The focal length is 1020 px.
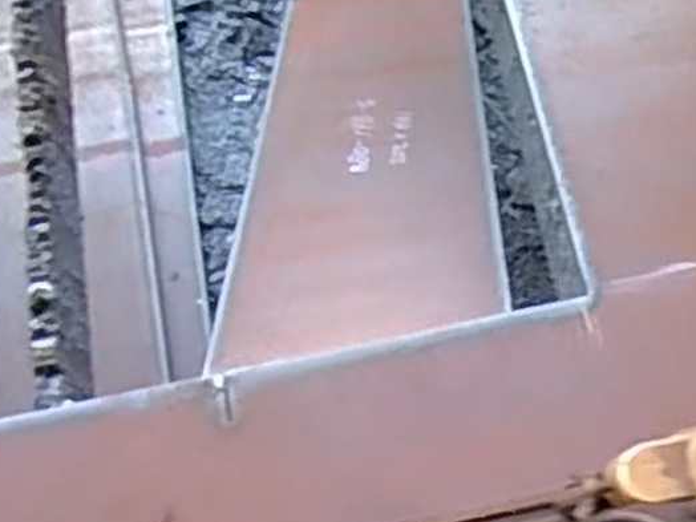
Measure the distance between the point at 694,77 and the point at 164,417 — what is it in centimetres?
36.3

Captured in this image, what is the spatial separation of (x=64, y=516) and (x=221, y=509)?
0.081m

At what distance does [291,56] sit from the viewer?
40.37 inches

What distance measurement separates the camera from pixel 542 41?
611 mm

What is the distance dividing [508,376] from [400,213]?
0.263m

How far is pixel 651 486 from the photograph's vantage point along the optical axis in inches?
17.16

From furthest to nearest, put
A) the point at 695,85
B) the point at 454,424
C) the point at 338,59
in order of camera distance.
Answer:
1. the point at 338,59
2. the point at 695,85
3. the point at 454,424

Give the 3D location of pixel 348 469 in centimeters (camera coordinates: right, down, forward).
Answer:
(0.1, 10.8, 53.3)

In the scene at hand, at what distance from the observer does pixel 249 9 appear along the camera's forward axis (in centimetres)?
151.5

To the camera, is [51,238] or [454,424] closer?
[454,424]

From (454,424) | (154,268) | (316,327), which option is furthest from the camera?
(154,268)

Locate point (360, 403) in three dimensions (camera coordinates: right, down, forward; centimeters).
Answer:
(0.7, 7.5, 54.2)

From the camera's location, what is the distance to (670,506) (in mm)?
421

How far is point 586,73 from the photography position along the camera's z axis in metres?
0.602

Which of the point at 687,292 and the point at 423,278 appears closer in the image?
the point at 687,292

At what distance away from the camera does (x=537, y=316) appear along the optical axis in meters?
0.555

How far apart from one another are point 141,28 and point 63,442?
1025 mm

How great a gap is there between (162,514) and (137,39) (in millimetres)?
1054

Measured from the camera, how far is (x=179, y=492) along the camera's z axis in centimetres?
53.8

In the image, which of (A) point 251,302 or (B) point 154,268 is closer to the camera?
(A) point 251,302

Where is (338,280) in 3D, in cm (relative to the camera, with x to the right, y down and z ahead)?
(-0.7, 1.4, 71.1)

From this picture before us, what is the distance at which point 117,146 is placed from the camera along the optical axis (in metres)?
1.382

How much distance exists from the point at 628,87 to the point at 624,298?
0.436ft
